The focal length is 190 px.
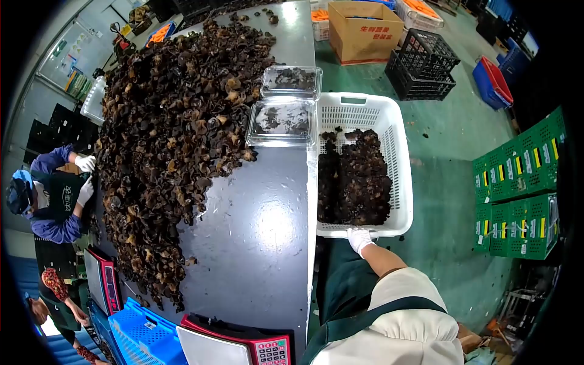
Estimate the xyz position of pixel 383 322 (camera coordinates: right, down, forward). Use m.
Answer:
(0.106, 0.148, 0.140)

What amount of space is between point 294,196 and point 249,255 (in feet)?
0.607

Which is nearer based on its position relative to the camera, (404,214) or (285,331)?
(285,331)

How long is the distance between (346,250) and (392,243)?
71.5cm

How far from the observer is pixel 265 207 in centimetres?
45.4

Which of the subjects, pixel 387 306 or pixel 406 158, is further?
pixel 406 158

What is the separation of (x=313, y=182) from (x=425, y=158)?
117.7 cm

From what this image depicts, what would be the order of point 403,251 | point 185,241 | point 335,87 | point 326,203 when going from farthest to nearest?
point 335,87 → point 403,251 → point 326,203 → point 185,241

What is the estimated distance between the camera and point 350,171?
0.850 metres

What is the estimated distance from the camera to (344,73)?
1.298 meters

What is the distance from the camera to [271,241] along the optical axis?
1.426ft

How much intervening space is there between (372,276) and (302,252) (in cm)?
20.5

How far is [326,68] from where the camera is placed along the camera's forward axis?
1.354 metres

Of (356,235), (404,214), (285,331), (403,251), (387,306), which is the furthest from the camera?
(403,251)

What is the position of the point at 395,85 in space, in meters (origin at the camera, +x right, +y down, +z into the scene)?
(0.899, -0.807, 1.161)

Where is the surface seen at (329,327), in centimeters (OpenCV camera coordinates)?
(6.0, 19.1, 19.2)

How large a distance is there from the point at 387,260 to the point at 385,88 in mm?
1421

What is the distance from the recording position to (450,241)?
921mm

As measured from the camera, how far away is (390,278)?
240 millimetres

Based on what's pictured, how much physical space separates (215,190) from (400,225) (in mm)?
687

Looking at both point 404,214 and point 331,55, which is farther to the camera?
point 331,55

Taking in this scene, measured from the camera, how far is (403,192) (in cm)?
64.1

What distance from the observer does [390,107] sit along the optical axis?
2.162 feet
